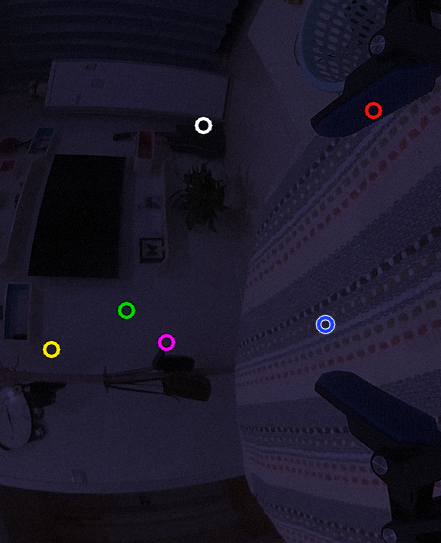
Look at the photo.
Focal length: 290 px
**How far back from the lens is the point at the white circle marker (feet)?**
8.5

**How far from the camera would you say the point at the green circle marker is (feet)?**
5.9

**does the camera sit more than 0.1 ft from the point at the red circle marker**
Yes.

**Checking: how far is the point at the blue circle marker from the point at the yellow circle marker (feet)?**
5.8

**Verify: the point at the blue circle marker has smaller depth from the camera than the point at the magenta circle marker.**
Yes.

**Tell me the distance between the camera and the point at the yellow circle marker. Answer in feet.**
5.1

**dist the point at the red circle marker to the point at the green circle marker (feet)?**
6.1

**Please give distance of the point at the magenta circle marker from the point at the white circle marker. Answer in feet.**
6.6

